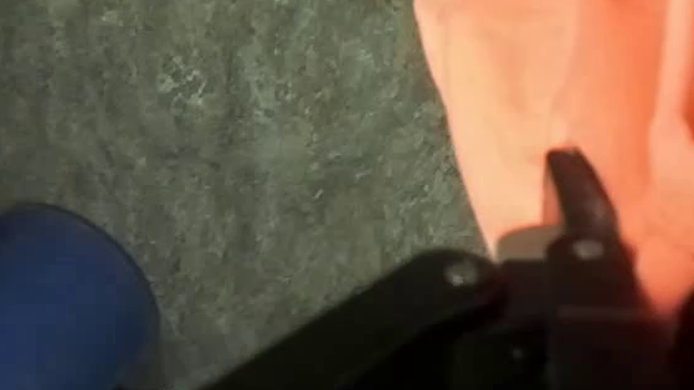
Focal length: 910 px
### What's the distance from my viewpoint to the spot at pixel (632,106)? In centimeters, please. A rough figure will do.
~14 cm.

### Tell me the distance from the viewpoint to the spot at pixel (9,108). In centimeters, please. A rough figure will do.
~207 cm.

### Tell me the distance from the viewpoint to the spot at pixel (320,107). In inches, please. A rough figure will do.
~67 in.

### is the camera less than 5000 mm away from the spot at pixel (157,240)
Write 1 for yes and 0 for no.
1

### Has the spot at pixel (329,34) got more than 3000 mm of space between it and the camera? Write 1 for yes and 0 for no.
0

